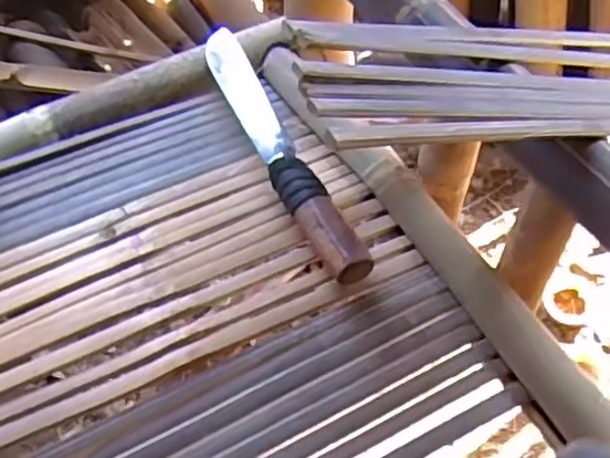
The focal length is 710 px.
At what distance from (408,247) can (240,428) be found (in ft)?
0.69

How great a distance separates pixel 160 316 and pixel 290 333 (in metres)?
0.10

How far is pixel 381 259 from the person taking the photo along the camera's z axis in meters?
0.61

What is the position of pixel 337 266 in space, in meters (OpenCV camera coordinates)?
(0.026, 0.029, 0.564)

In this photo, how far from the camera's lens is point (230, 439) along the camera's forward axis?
0.51 m

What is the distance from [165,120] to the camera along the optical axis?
2.345 ft

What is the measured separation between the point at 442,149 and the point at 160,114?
0.928 ft

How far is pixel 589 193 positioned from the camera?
19.17 inches

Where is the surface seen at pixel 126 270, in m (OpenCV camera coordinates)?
(-0.149, 0.035, 0.596)

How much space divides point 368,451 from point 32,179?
400 mm

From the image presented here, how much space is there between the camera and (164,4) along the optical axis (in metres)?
1.28

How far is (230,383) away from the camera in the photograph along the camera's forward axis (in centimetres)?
53.4

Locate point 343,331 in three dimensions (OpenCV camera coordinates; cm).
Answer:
(3.0, 8.0, 56.2)

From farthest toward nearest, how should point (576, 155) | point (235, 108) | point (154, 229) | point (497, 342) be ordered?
point (235, 108) → point (154, 229) → point (497, 342) → point (576, 155)

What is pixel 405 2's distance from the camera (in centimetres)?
60.4

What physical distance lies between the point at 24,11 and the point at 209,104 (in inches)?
32.97

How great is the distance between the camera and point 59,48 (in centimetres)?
110.2

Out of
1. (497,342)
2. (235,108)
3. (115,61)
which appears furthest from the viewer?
(115,61)

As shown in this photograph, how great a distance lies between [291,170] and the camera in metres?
0.62

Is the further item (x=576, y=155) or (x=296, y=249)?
(x=296, y=249)

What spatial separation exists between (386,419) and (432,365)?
58 millimetres

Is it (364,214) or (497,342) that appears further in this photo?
(364,214)

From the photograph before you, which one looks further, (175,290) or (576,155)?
(175,290)
